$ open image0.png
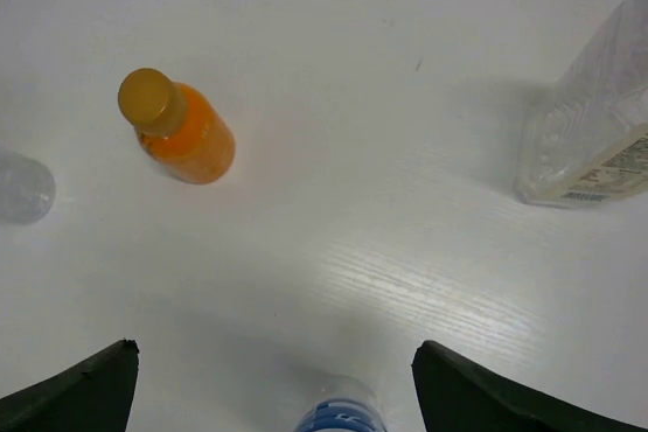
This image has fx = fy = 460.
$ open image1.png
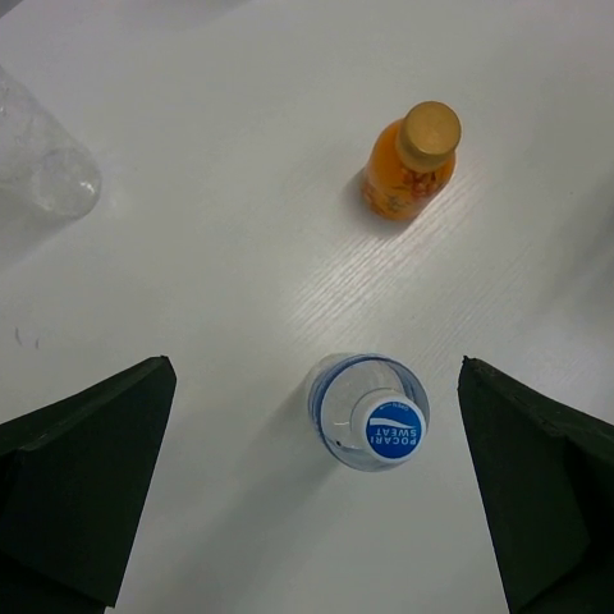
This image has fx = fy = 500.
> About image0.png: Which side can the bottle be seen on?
left
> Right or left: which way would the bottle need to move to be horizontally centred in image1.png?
left
